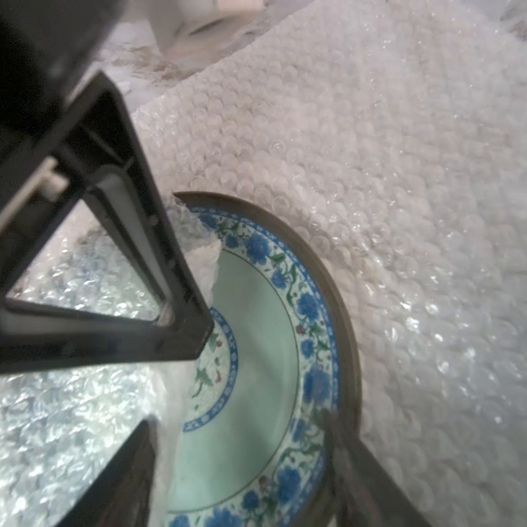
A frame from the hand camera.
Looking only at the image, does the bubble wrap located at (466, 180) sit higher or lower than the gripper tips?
higher
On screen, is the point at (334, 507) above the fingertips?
no
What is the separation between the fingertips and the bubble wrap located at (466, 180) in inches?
5.7
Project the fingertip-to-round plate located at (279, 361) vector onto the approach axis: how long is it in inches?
1.3
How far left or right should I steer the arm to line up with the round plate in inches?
right 0.6
